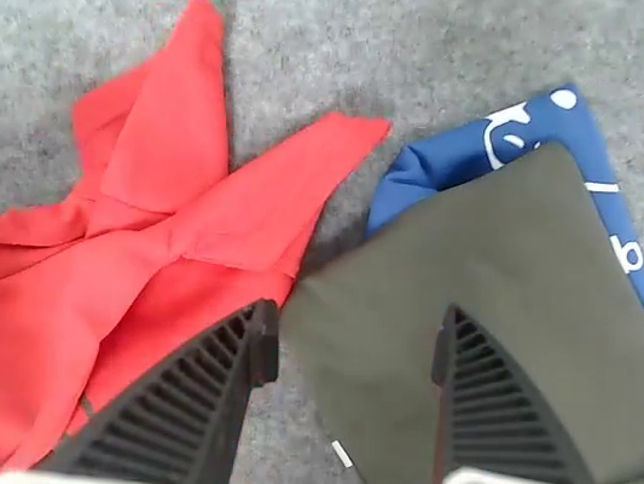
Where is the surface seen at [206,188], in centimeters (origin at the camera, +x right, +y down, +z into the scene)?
(-5.5, -2.5, 25.5)

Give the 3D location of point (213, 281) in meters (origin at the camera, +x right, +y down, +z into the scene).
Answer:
(-0.051, 0.018, 0.255)

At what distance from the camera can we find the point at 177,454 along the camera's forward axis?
86 mm

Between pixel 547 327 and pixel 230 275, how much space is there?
0.468ft

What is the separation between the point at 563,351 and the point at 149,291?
0.616ft

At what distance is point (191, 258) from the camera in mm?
251

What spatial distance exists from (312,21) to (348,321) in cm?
14.6

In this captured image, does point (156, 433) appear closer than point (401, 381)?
Yes

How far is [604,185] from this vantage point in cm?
25.9

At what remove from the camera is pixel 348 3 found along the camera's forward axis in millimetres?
266

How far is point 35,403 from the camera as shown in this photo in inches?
9.88

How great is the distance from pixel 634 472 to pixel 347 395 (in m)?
0.13

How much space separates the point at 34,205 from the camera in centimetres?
26.9

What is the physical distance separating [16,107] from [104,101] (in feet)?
0.16

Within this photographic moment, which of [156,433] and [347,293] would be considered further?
[347,293]

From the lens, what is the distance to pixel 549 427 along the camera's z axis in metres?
0.09

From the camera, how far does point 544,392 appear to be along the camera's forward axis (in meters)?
0.25

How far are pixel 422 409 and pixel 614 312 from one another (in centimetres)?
9.4

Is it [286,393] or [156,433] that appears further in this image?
[286,393]

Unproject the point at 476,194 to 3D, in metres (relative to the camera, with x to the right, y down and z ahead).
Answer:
(0.065, -0.020, 0.233)

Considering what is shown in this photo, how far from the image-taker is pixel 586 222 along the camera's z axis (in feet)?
0.81
